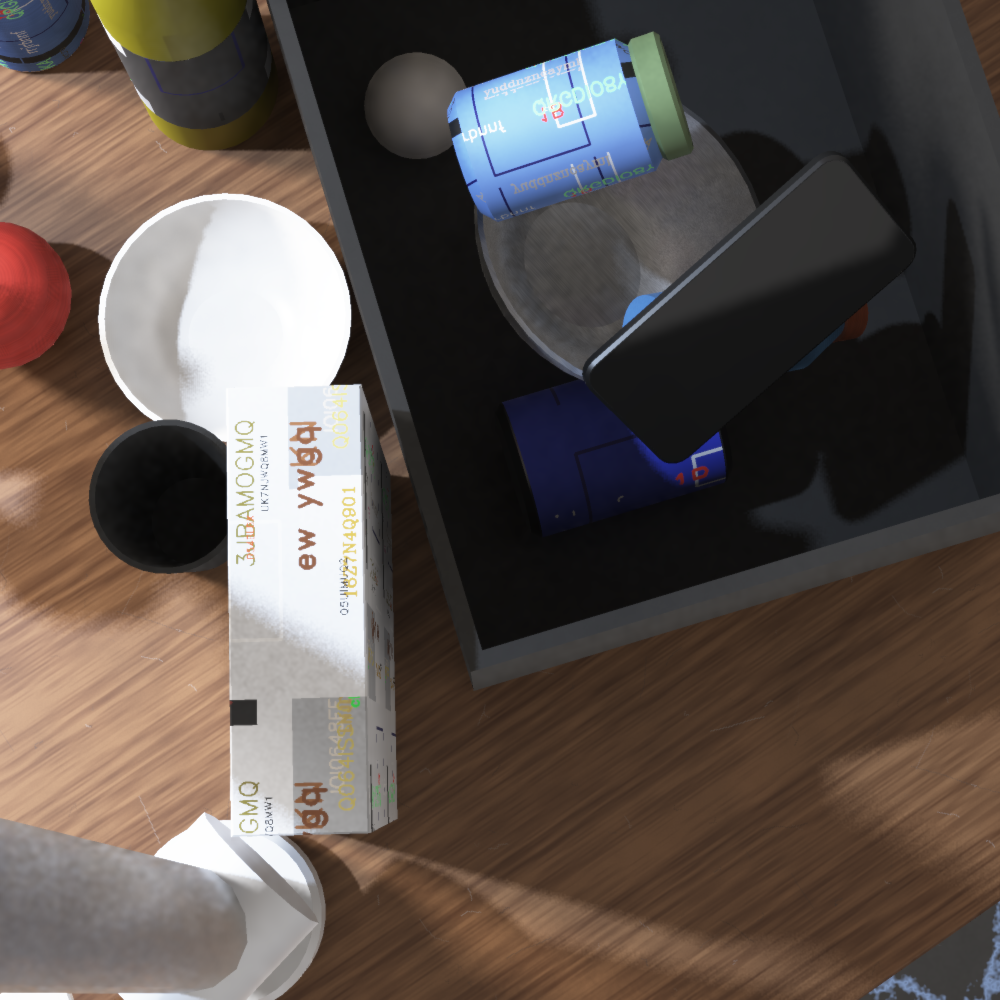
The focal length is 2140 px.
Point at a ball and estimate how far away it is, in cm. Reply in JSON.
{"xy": [412, 104], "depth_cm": 113.1}
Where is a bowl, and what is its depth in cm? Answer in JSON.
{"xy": [221, 308], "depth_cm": 117.3}
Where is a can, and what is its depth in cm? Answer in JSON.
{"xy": [591, 460], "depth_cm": 109.1}
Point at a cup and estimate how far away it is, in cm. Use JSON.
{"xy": [163, 498], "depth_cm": 115.9}
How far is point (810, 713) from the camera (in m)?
1.151
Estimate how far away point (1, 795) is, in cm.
114.3
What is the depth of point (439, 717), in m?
1.149
